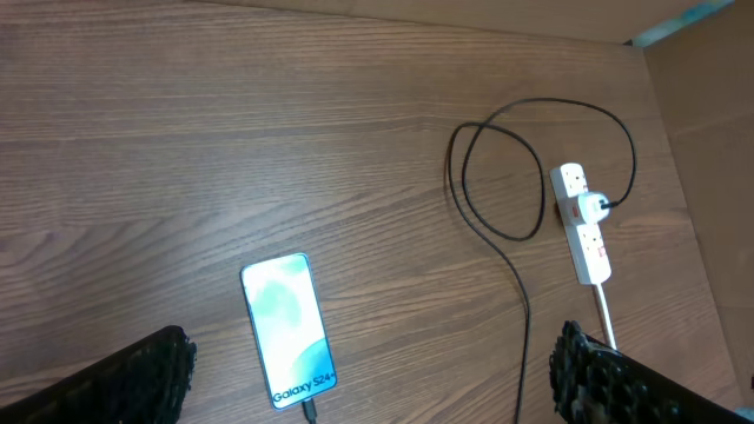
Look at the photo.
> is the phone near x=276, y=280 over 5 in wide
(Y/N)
N
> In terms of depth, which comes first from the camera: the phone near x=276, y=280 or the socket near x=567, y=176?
the phone
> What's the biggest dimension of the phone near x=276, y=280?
6.3 in
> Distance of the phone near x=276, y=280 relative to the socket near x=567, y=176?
20.0 in
